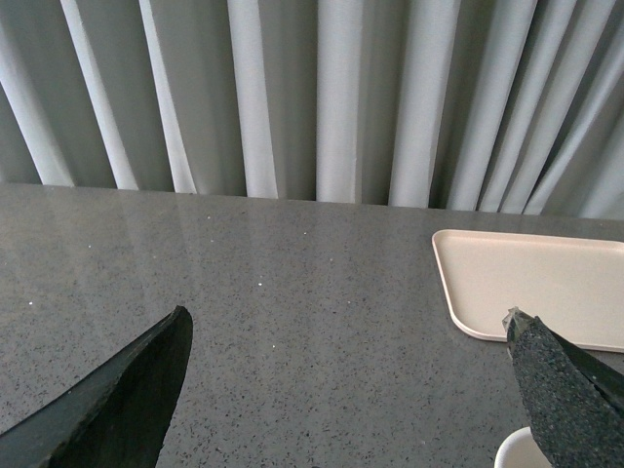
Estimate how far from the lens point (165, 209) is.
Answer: The z-distance from the camera to point (165, 209) is 67.3 cm.
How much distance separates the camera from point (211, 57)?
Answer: From the lens, point (211, 57) is about 61.2 cm away.
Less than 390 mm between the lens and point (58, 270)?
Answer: no
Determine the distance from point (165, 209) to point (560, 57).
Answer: Straight-line distance, point (165, 209) to point (560, 57): 64.1 cm.
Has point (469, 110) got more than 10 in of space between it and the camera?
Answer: yes
